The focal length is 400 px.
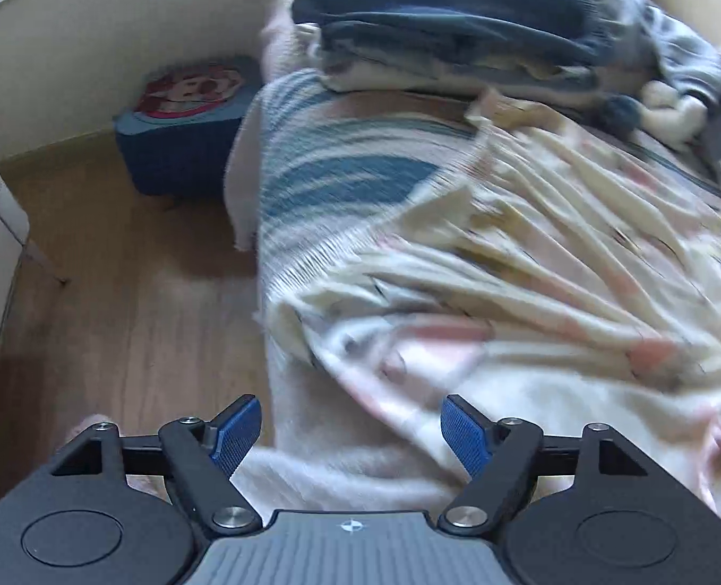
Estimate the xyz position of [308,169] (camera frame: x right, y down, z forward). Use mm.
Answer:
(-37, -88, 271)

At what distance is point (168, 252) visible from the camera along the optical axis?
672mm

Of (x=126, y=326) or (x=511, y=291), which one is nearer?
(x=511, y=291)

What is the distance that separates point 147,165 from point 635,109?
702 mm

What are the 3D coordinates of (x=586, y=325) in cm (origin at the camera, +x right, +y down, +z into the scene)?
(12.2, 1.7, 18.9)

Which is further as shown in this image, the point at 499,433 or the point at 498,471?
the point at 499,433

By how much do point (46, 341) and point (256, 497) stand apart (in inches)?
24.55

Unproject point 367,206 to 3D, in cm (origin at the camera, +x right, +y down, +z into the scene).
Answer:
(0.4, -5.4, 24.4)

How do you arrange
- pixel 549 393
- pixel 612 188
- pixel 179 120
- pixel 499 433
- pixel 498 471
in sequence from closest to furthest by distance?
pixel 498 471 → pixel 499 433 → pixel 549 393 → pixel 612 188 → pixel 179 120

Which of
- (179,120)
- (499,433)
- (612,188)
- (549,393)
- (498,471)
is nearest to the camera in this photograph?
(498,471)

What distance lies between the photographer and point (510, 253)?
0.209 m

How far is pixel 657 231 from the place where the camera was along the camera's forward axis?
0.250m

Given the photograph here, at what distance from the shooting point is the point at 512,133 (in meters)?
0.291

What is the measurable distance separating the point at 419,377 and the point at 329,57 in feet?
0.849

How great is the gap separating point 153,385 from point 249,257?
0.276 m

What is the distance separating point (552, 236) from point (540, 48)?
0.213 metres

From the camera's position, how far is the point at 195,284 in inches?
25.35

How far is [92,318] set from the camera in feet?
1.935

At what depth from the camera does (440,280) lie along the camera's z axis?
19.7 centimetres

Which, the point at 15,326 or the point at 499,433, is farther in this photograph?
the point at 15,326

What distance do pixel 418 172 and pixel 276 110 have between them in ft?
0.511

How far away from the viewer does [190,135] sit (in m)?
0.547

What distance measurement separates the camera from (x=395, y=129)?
27.6 centimetres
